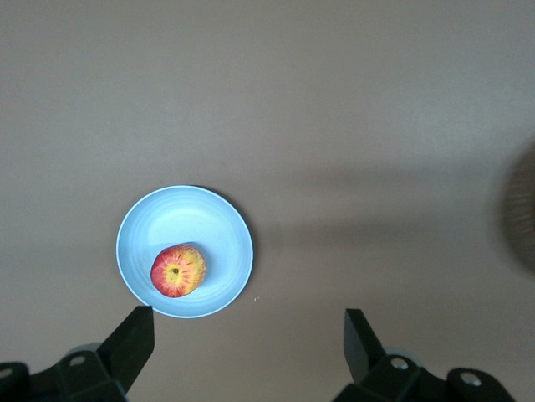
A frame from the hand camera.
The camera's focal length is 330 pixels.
Question: Would a gripper entering from the left border of the photo reach the apple sooner than one entering from the right border?
Answer: yes

Question: On a crowded shelf, which would be easier to squeeze into a gap, the blue plate @ x=192, y=215 or the apple?
Answer: the apple

Question: A case fits the blue plate @ x=192, y=215 snugly. Would there be room to spare if the apple were put in it instead?
Answer: yes

